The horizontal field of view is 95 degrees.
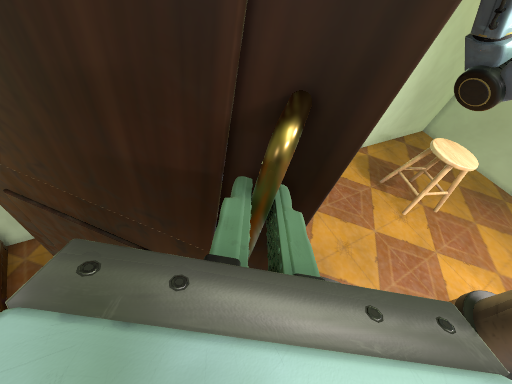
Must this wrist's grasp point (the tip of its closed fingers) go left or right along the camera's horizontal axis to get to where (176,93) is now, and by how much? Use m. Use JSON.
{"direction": "left", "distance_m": 0.047}

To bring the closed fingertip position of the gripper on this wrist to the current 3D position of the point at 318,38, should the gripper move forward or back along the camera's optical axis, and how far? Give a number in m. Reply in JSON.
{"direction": "back", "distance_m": 0.053}

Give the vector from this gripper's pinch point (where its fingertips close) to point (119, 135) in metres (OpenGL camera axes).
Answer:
(-0.104, 0.043, -0.023)

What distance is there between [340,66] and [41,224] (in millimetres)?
520

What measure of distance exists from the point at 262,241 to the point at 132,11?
0.187m

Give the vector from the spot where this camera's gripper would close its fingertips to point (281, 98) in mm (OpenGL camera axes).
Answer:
(11, 50, 30)

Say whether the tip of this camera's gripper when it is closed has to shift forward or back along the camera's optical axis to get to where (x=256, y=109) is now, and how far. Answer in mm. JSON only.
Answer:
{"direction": "back", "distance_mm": 21}

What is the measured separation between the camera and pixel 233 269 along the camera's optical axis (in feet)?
0.209

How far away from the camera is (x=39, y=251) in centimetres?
105.9

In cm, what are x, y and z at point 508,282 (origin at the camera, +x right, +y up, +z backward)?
(159.3, -57.1, -148.6)

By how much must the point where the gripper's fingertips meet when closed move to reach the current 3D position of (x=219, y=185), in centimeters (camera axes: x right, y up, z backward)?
(-3.0, 0.6, -2.8)

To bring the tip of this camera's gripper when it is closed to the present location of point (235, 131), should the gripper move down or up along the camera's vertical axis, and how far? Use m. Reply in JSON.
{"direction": "up", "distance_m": 0.039}

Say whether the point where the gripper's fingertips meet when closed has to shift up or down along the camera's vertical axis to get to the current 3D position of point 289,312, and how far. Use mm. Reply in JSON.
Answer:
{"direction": "down", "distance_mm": 28}

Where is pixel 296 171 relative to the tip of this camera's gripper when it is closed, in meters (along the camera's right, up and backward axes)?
(0.024, 0.015, -0.001)

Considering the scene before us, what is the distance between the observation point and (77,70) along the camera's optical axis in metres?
0.146

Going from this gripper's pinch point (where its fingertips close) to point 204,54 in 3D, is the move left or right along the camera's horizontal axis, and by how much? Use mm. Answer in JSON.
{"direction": "left", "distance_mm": 27}

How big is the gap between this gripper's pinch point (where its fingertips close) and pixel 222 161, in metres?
0.035

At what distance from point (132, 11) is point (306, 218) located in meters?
0.160

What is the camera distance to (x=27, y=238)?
3.514ft

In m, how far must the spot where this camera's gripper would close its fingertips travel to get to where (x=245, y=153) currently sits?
0.029
